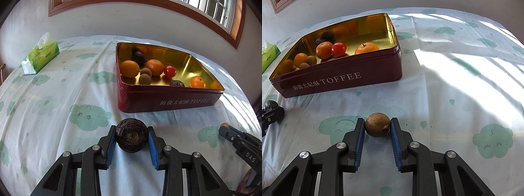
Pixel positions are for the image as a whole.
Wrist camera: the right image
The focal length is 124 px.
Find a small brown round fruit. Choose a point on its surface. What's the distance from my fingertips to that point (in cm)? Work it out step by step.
Where the fingertips would meet: at (378, 124), depth: about 12.9 cm
Small brown round fruit: at (377, 124), depth: about 10.9 cm
Ahead = object depth - fingertip depth = 10.9 - 12.9 = -2.0 cm
Right of the fingertips: about -0.1 cm
Down from the fingertips: about -0.5 cm
Total distance = sqrt(ahead^2 + right^2 + down^2) = sqrt((-2.0)^2 + (-0.1)^2 + (-0.5)^2) = 2.1 cm
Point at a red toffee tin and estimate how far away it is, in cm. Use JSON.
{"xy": [338, 82], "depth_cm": 16.8}
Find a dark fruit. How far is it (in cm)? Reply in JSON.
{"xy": [271, 105], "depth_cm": 15.6}
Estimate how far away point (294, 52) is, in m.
0.243
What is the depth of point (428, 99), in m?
0.139
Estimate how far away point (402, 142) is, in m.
0.078
